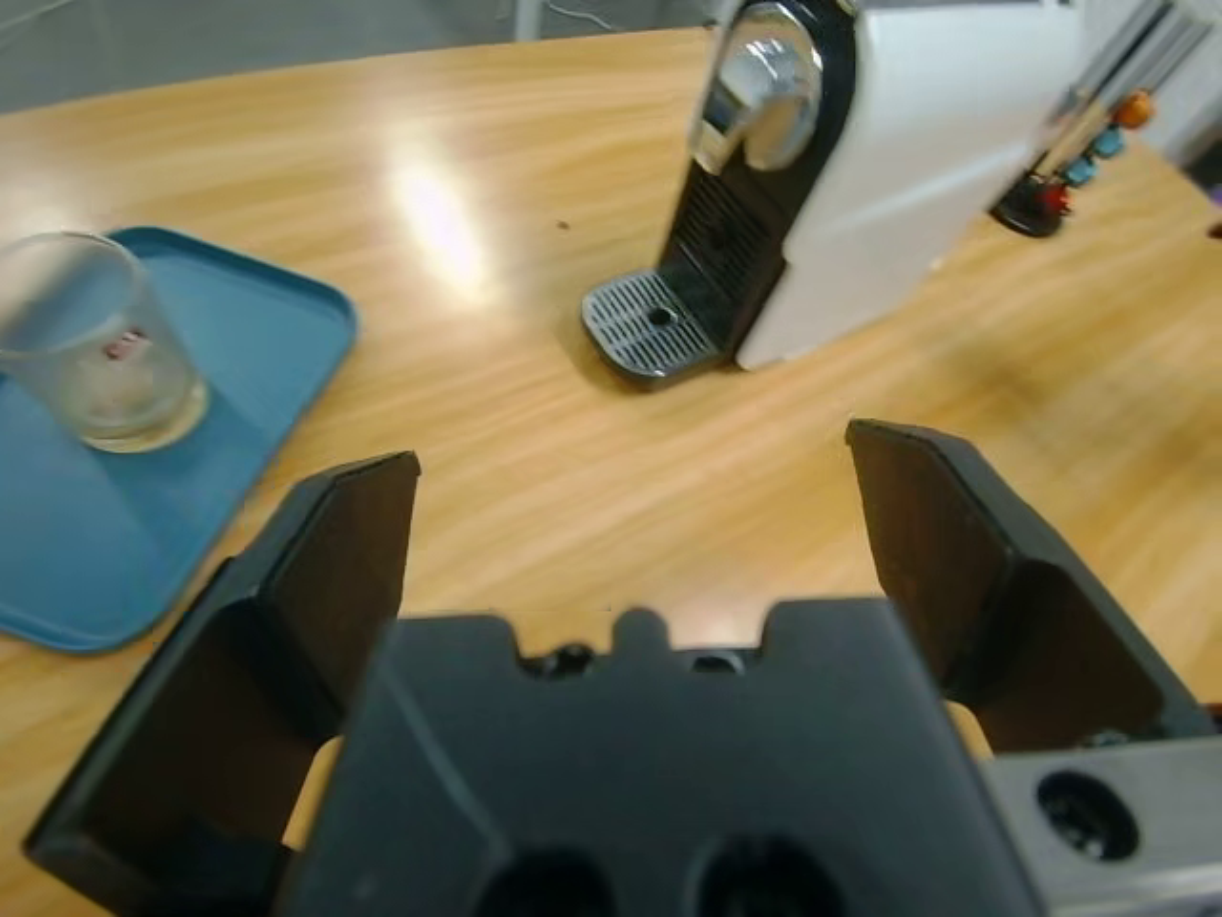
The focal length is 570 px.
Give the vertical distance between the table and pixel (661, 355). roughly 2.5 cm
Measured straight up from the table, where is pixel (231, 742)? roughly 21.7 cm
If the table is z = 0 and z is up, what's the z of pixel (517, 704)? roughly 25.1 cm
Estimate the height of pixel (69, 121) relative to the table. roughly 0.0 cm
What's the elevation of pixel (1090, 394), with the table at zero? roughly 0.0 cm
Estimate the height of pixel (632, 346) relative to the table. roughly 2.6 cm
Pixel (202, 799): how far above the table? roughly 22.1 cm
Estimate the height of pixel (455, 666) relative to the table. roughly 24.8 cm
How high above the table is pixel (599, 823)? roughly 25.7 cm
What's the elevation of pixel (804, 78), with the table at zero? roughly 18.3 cm
